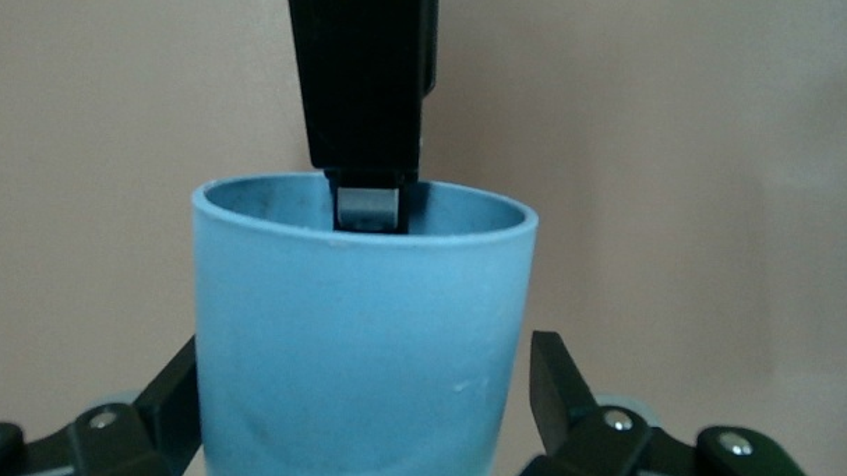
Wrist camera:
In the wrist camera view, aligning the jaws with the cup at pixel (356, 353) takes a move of 0 centimetres to the left and 3 centimetres up.
